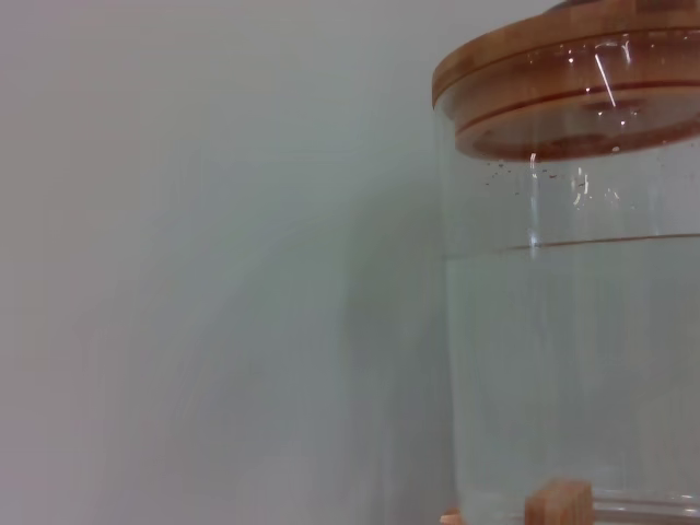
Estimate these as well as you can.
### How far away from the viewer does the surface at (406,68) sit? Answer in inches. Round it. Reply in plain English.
The depth of the surface at (406,68) is 17 in.

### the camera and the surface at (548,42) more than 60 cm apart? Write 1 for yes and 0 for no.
0

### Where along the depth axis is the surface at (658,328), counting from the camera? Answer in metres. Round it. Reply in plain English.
The estimated depth of the surface at (658,328) from the camera is 0.25 m.

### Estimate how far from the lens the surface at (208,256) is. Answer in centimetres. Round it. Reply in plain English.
The z-distance from the camera to the surface at (208,256) is 39 cm.

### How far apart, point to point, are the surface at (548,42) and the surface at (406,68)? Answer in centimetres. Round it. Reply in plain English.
distance from the surface at (548,42) to the surface at (406,68) is roughly 17 cm

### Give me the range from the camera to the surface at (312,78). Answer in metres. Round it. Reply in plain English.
The distance between the lens and the surface at (312,78) is 0.41 m.

